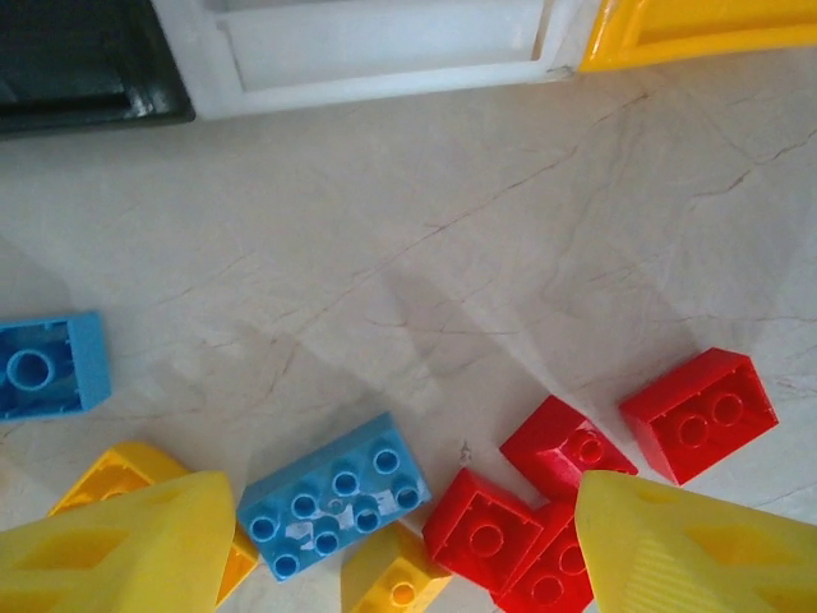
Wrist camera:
Taken left-right from the claw, the blue lego @ column 361, row 482 is located 1.4 cm to the left.
Depth-wise, along the approach, the blue lego @ column 361, row 482 lies in front of the fingers by 6.4 cm.
